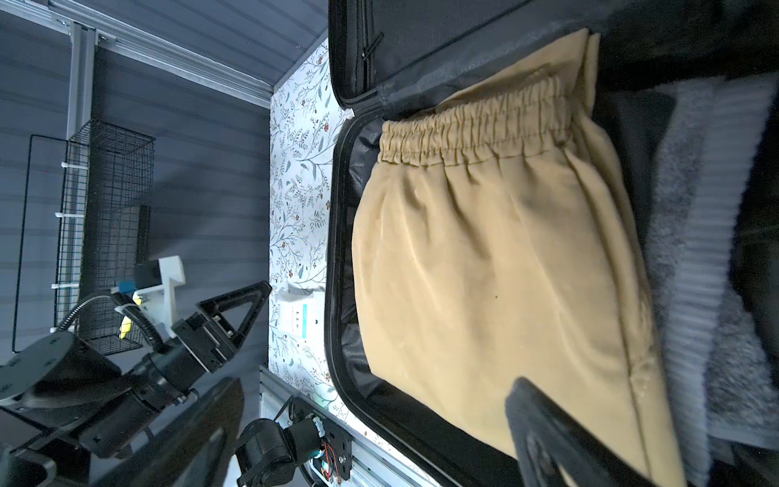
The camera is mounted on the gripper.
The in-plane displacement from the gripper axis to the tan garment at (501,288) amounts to 9.7 cm to the right and 3.7 cm down.
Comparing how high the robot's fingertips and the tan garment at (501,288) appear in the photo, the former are lower.
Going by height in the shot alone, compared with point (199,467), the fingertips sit higher.
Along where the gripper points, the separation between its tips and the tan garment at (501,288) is 10.5 cm.
